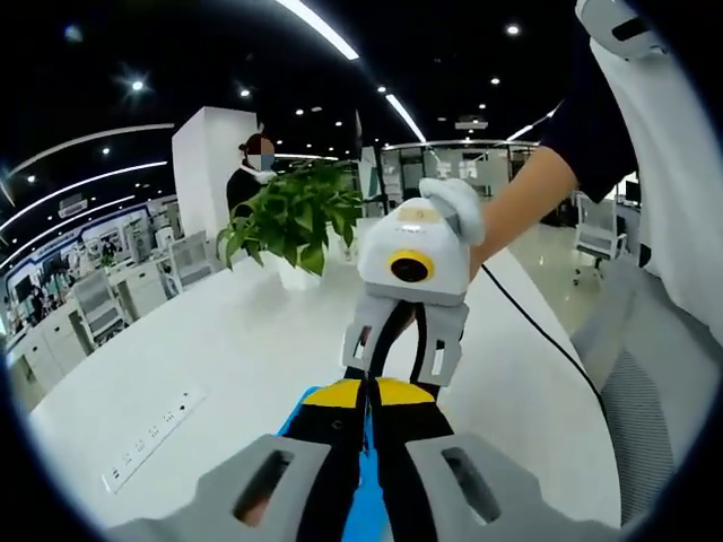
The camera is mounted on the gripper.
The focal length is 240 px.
[INFO] lens-to-point (x=469, y=326) distance (millimeters): 389
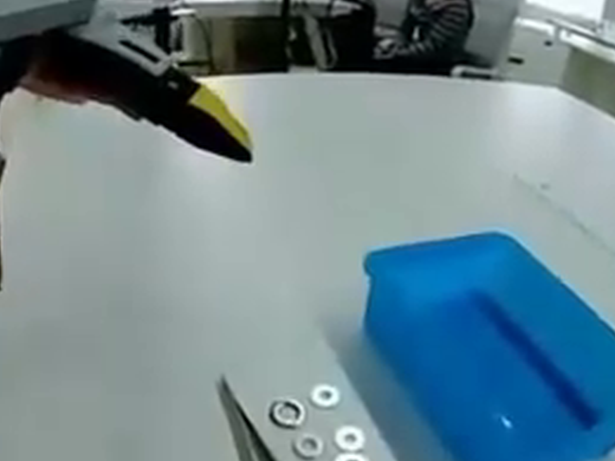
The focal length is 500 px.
[INFO] lens-to-point (x=280, y=348) distance (millimeters): 295
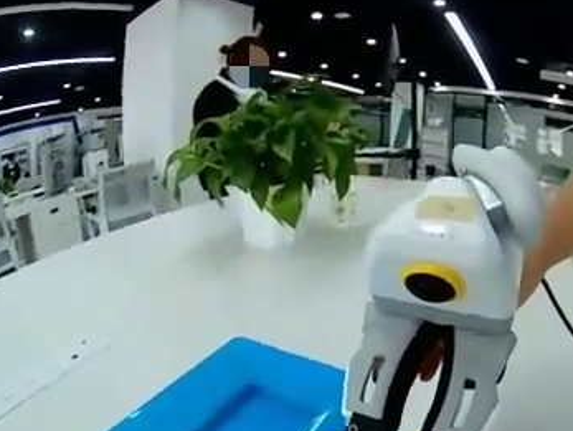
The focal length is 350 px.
[INFO] lens-to-point (x=458, y=307) distance (millimeters): 136
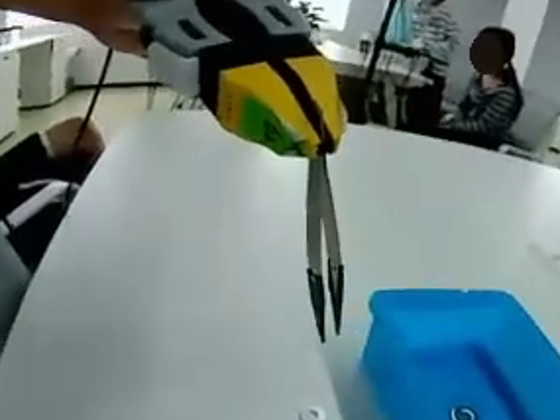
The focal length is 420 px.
[INFO] lens-to-point (x=250, y=191) distance (millimeters): 492
